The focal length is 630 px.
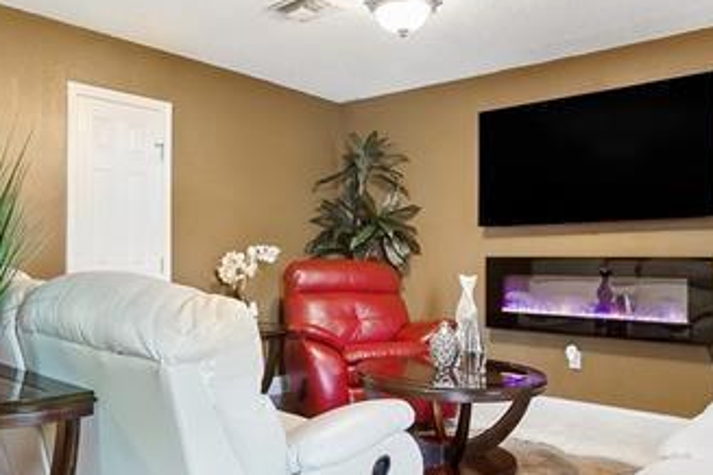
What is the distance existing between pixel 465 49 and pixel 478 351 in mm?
2272

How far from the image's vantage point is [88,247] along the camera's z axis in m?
3.81

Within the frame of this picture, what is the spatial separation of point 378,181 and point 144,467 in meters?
4.21

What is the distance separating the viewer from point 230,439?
144cm

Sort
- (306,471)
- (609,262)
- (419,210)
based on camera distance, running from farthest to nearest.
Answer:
1. (419,210)
2. (609,262)
3. (306,471)

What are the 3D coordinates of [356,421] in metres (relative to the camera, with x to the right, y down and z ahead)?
(-0.01, 0.49, 1.65)

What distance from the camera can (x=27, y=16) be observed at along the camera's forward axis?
349 centimetres

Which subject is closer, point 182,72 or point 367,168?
point 182,72

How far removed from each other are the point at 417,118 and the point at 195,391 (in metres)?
4.29

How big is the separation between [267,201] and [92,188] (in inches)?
61.8

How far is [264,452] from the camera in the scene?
58.0 inches

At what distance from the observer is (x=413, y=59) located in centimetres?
466

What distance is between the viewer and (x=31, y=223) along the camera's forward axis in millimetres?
3485

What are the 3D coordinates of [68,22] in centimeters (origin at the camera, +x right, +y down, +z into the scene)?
(-174, -129, 368)

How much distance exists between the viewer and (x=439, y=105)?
5261mm

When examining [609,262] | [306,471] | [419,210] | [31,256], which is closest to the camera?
[306,471]

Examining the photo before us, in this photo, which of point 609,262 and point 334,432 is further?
point 609,262

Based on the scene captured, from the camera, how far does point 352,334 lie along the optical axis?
13.8 ft

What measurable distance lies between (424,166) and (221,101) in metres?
1.73

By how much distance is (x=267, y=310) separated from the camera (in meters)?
5.10

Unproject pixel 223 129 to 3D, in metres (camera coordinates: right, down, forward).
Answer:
(-1.03, -0.81, 4.74)

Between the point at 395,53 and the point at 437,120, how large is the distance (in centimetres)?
90
